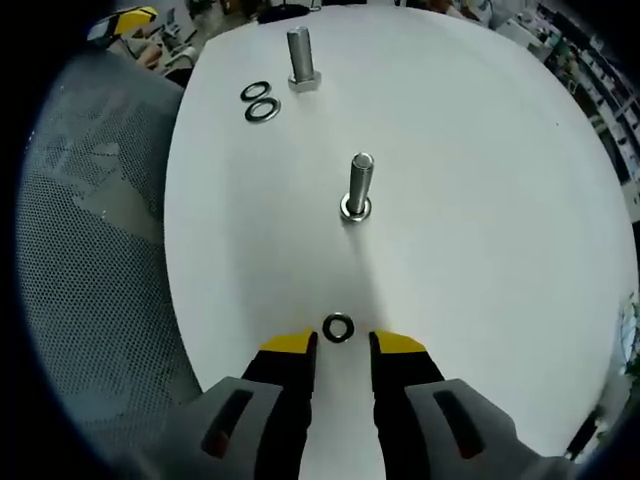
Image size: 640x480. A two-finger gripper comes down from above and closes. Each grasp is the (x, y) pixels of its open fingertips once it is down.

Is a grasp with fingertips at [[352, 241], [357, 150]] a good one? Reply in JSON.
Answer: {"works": true}

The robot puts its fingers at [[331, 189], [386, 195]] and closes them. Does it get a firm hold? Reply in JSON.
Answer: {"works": true}

